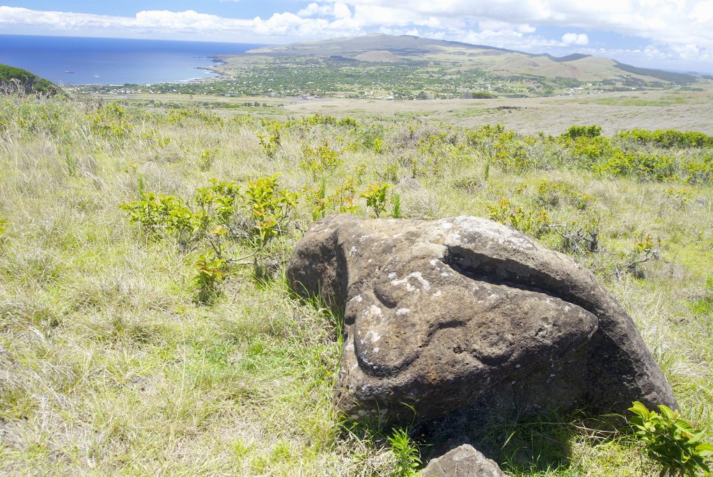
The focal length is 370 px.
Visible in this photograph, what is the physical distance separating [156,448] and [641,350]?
2.94m

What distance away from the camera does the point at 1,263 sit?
3.39 metres

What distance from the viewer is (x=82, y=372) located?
2449 millimetres

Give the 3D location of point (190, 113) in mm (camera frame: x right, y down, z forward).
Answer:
(-6078, -4562, 13711)

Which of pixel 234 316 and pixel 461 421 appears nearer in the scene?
pixel 461 421

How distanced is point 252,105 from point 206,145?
39.1m

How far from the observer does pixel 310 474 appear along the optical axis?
202cm

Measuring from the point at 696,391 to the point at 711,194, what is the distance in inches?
285

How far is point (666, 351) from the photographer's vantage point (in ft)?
9.84

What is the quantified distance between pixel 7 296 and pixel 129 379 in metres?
1.39

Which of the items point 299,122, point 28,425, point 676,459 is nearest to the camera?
point 676,459

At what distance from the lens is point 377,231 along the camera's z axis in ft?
9.57

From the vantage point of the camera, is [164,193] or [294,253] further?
[164,193]

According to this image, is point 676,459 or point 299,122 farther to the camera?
point 299,122

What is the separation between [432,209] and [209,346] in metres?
3.81

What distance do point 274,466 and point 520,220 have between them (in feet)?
14.9

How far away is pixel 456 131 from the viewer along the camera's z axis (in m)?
12.7

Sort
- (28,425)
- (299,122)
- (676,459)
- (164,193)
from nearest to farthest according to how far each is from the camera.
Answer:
(676,459)
(28,425)
(164,193)
(299,122)

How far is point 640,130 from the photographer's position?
50.8ft

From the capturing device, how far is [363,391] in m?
2.11

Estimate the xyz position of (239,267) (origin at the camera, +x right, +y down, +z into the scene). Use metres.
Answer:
(-1.21, 0.30, 3.89)

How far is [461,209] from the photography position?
19.6 ft

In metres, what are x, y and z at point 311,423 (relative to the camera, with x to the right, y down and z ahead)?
(-0.27, 1.12, 2.26)
